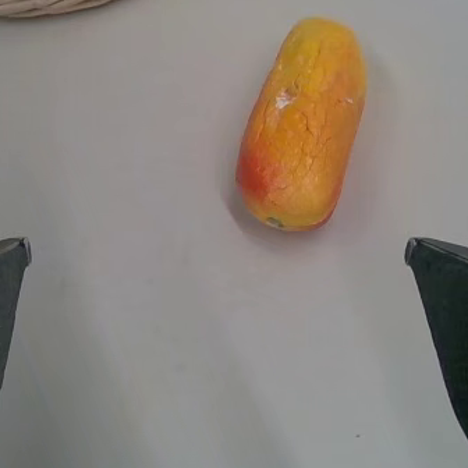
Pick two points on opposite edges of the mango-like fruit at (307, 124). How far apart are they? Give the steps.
Real size ≈ 4.5 cm
Edge pixels: (251, 110), (353, 137)
Size in the image = √((353 − 251)² + (137 − 110)²) = 106 px
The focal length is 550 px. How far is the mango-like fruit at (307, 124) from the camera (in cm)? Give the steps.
Distance = focal length × real size ÷ size in the image = 550 × 4.5 ÷ 106 = 23.3 cm
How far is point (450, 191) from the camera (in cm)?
24.4
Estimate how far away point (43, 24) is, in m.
0.336
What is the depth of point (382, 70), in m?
0.284
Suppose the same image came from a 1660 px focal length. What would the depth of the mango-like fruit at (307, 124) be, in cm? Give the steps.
Distance = focal length × real size ÷ size in the image = 1660 × 4.5 ÷ 106 = 70.5 cm
